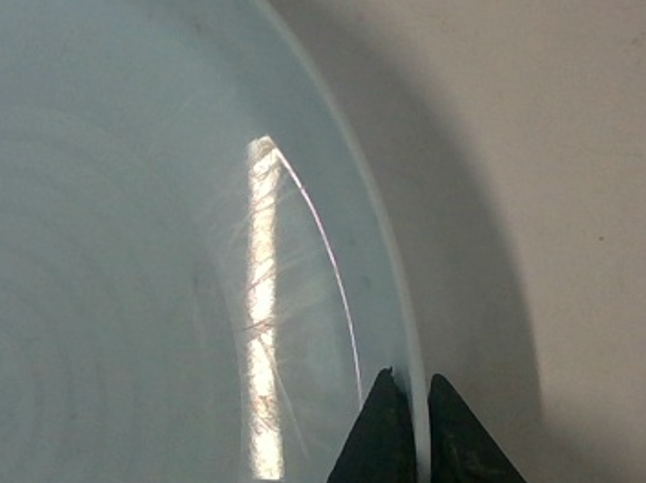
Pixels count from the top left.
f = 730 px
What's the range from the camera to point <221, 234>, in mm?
It's 113 millimetres away.
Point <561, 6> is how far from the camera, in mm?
104 millimetres.
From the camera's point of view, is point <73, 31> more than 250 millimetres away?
no
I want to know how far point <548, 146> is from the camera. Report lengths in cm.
I'd estimate 10.4 centimetres.
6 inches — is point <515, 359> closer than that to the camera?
yes
